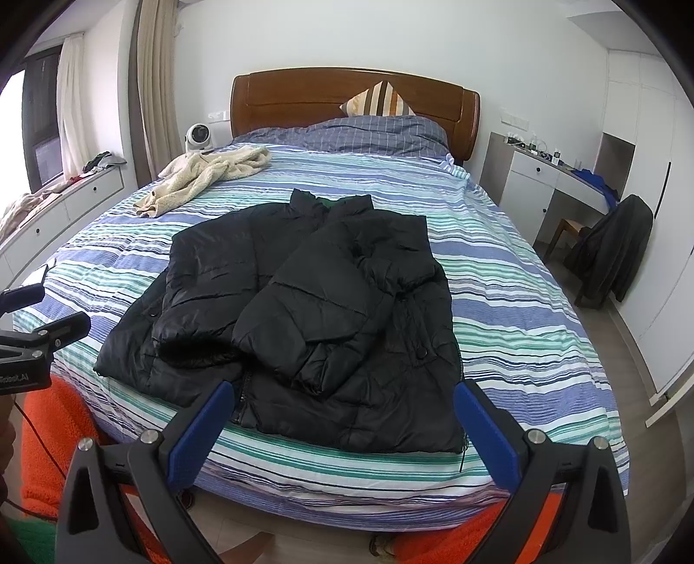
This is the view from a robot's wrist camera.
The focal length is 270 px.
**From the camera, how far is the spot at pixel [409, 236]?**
555 mm

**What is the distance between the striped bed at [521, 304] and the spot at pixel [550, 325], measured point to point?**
82 mm

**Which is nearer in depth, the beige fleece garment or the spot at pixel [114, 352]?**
the spot at pixel [114, 352]

